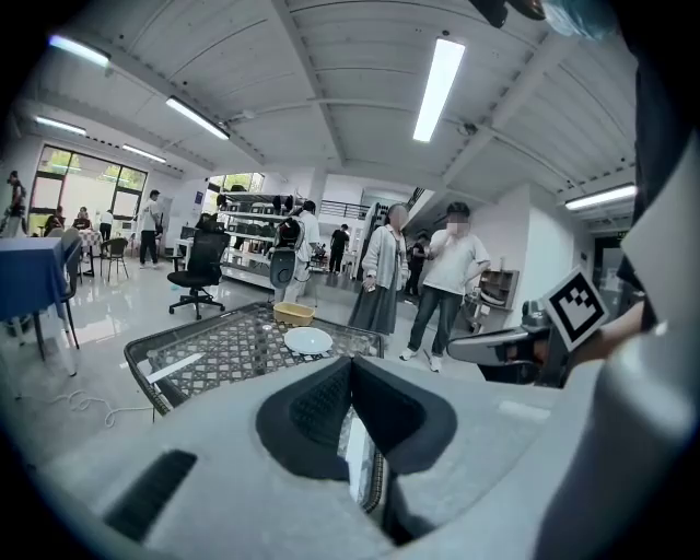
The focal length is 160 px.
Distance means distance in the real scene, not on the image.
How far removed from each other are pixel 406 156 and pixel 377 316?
282.6 centimetres

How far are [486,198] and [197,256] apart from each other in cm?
518.8

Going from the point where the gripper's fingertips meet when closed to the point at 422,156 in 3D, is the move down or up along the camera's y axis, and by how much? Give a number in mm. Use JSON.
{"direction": "up", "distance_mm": 2135}

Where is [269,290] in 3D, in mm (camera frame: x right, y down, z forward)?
(-1578, 287, 3078)

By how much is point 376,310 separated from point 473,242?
115.7 centimetres

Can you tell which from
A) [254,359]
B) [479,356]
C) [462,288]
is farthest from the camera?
[462,288]

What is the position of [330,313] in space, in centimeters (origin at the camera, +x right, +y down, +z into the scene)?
(-30.3, 61.4, 265.4)

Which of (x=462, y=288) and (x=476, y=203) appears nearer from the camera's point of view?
(x=462, y=288)

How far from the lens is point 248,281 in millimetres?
2999

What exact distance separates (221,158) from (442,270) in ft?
17.220

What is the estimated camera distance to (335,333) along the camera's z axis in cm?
64.7

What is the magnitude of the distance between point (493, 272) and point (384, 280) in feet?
8.757

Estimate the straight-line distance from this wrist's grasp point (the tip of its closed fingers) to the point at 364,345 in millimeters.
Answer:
528

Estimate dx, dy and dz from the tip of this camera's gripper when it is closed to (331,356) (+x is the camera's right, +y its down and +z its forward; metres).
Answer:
(-0.063, 0.202, 0.383)

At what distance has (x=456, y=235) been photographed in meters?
1.457

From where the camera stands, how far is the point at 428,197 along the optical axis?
355.3 cm

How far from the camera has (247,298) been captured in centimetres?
242.6

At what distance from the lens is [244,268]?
145.29 inches

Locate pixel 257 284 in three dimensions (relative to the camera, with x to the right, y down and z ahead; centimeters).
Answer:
(-181.8, 17.9, 302.8)

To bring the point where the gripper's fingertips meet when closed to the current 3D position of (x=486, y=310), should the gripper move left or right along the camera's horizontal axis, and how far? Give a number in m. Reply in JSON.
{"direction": "right", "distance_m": 2.184}

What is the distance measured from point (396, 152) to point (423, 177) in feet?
2.700

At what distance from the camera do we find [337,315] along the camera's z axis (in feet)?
8.619

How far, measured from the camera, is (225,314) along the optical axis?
0.547 metres

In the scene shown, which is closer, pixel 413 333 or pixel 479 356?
pixel 479 356

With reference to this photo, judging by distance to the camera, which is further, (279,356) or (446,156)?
(446,156)

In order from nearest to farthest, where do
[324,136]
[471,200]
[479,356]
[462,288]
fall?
1. [479,356]
2. [462,288]
3. [324,136]
4. [471,200]

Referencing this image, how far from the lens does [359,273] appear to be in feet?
16.832
